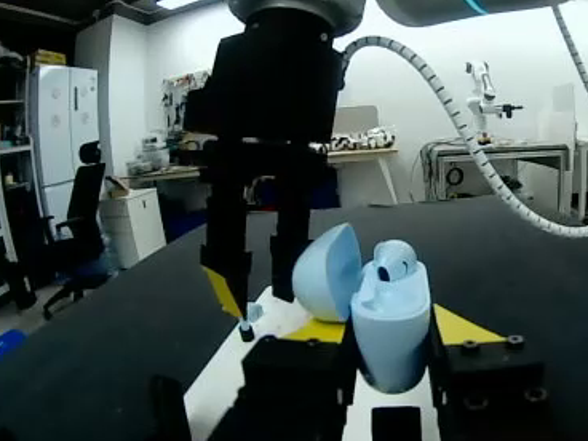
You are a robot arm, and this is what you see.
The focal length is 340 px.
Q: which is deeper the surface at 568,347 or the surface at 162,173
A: the surface at 162,173
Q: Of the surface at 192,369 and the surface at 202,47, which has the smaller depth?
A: the surface at 192,369
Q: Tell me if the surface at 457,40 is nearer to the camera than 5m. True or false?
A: true
